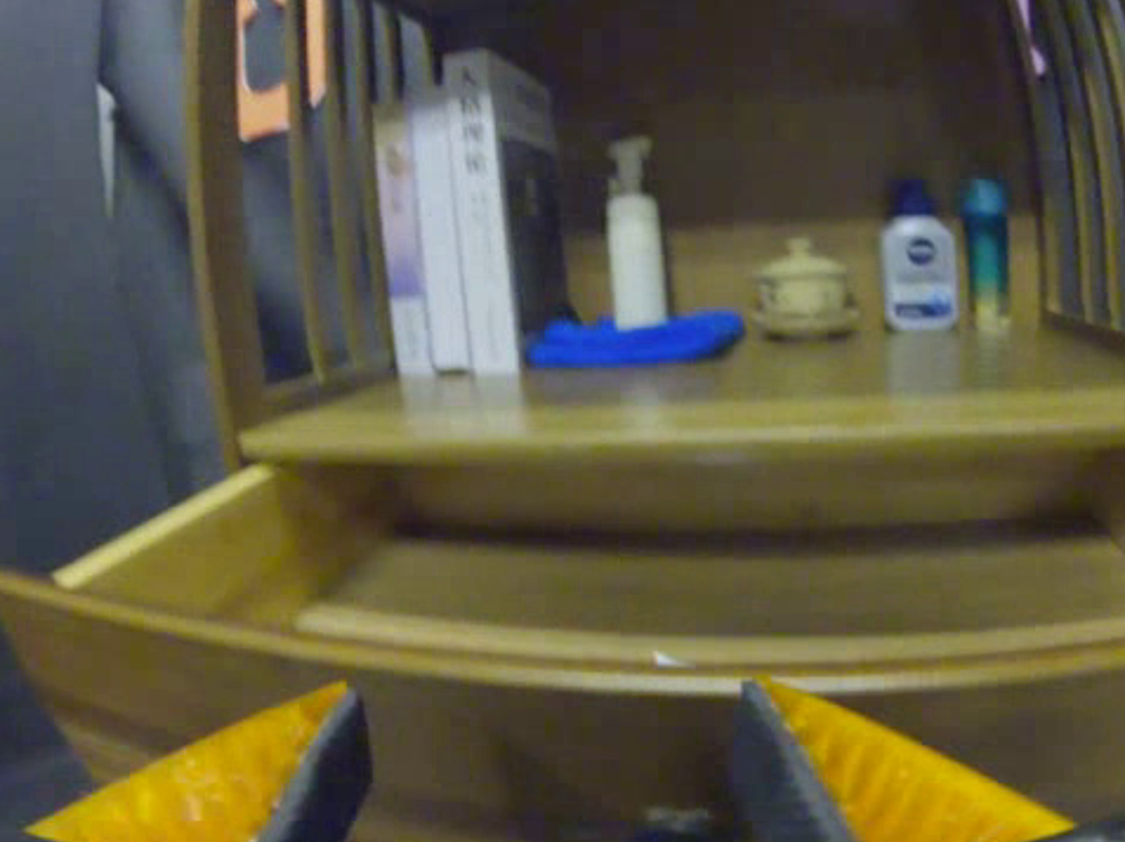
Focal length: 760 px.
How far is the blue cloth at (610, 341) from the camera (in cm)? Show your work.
Real size ≈ 15.4 cm
Opposite edges: (528, 348), (742, 332)
Size in pixels = sqrt((742 - 528)^2 + (348 - 332)^2) = 215 px
Depth = focal length * real size / size in pixels = 760 * 15.4 / 215 = 54.4 cm
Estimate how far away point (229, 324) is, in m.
0.398
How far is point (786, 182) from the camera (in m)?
0.550
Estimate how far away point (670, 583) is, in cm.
41.0
